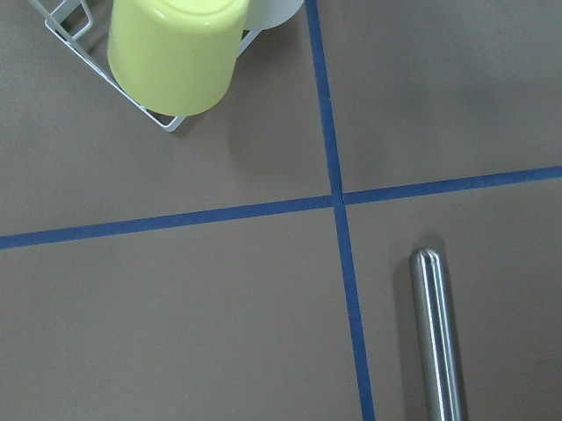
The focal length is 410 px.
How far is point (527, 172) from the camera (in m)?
0.341
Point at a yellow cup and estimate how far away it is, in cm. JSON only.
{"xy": [172, 50], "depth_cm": 19.6}
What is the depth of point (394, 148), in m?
0.338
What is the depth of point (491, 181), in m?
0.339
